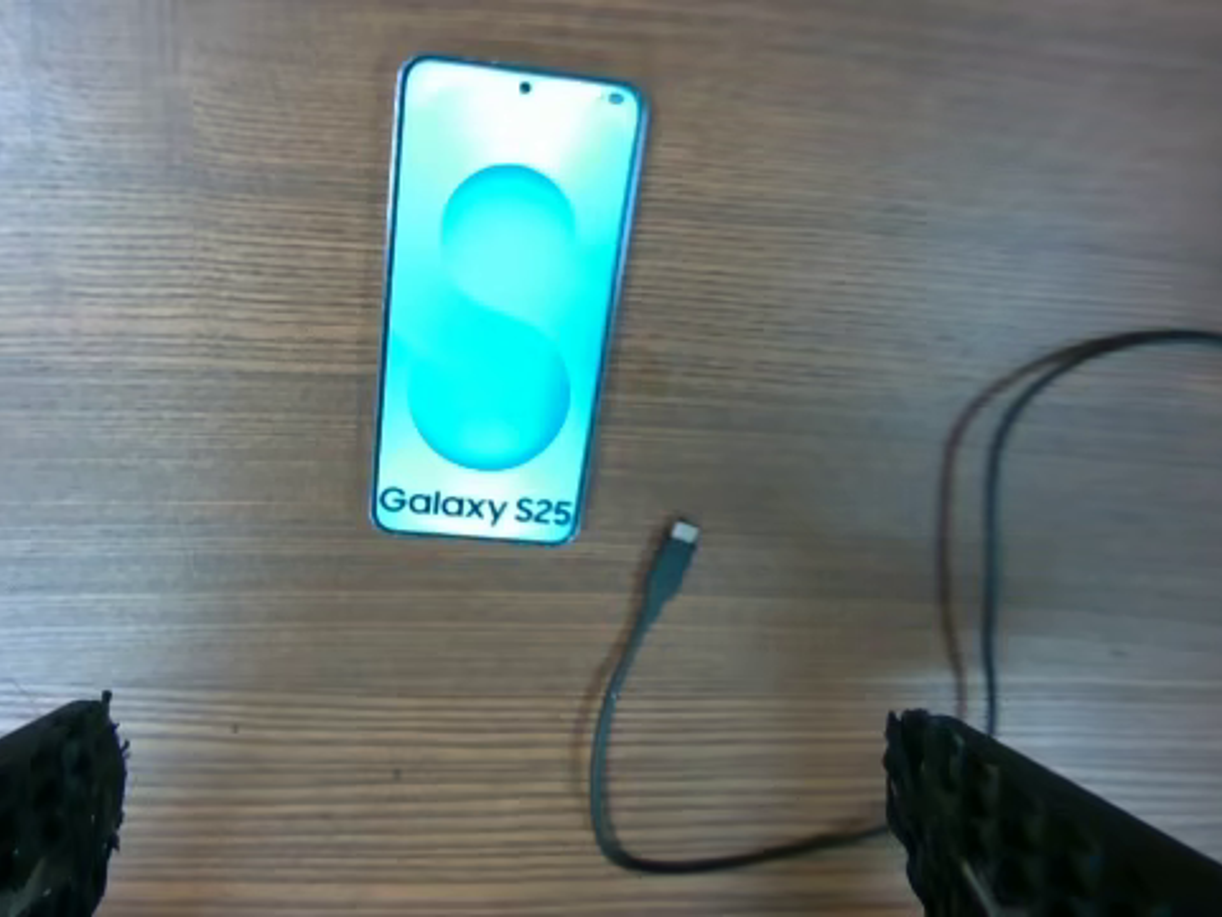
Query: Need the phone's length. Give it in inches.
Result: 5.6
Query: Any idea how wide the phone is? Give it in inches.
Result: 2.7
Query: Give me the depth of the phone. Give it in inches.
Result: 9.9
